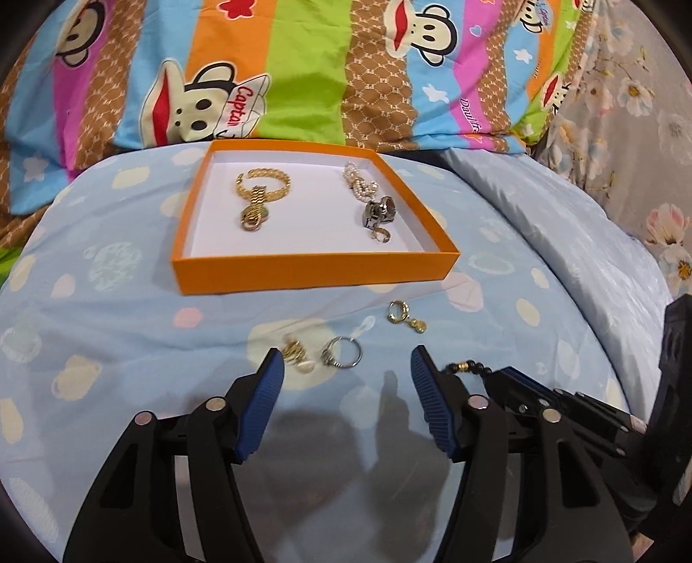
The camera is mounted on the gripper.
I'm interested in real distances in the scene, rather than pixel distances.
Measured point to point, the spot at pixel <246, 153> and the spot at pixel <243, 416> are 30 cm apart.
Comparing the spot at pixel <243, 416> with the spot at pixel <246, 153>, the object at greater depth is the spot at pixel <246, 153>.
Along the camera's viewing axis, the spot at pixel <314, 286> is 18 cm out.
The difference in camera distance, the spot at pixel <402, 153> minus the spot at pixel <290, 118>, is 9 cm.
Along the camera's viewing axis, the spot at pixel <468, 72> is 46 cm out.
